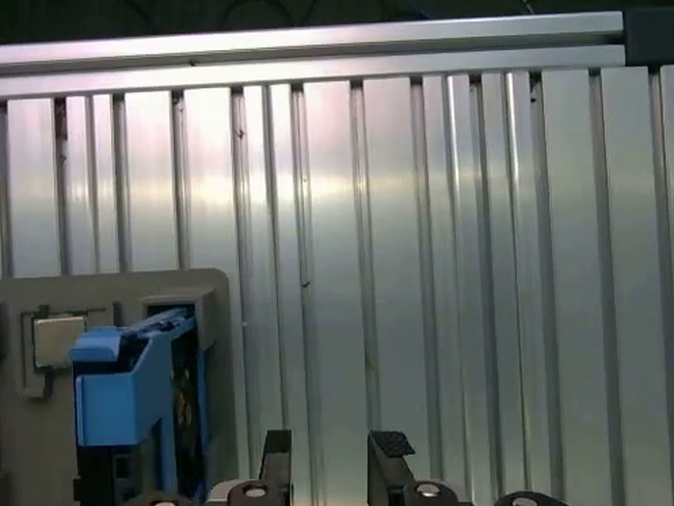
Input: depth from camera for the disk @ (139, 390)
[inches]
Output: 8 inches
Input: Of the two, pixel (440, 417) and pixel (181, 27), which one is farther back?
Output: pixel (181, 27)
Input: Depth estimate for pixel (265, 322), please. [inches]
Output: 14 inches
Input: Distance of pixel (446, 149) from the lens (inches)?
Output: 14 inches
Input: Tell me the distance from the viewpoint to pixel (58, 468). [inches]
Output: 13 inches
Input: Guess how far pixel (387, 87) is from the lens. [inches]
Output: 14 inches
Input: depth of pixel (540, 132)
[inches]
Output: 15 inches
